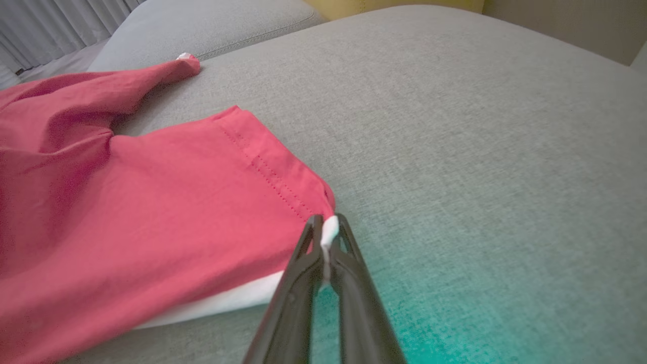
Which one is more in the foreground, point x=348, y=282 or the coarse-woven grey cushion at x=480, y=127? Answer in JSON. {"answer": "point x=348, y=282"}
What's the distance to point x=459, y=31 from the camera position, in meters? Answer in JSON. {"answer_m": 0.238}
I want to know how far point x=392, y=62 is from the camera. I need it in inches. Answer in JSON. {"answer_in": 8.1}
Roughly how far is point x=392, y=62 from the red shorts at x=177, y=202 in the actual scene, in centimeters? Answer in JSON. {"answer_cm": 19.3}
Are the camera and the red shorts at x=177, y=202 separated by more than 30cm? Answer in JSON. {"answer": false}
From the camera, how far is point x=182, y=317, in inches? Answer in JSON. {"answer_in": 3.9}
